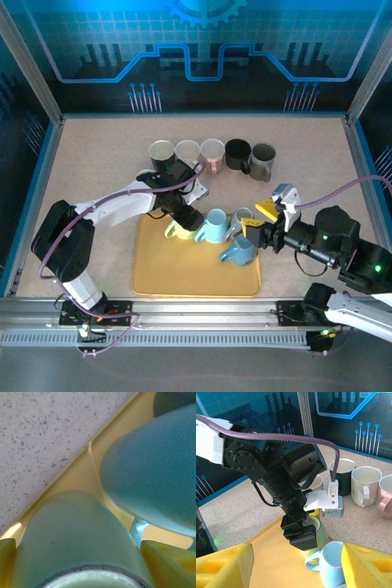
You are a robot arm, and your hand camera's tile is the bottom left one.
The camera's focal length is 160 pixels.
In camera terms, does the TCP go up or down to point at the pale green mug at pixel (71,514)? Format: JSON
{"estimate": "up"}
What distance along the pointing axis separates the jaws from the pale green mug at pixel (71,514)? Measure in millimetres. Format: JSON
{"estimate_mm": 5}
